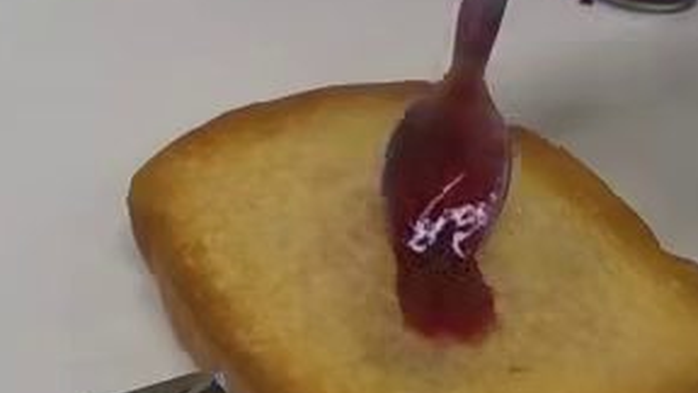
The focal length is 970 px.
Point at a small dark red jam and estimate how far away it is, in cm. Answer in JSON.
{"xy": [447, 156], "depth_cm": 19.5}
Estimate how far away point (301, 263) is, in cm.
20.4
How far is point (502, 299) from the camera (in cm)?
20.5
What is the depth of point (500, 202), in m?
0.202
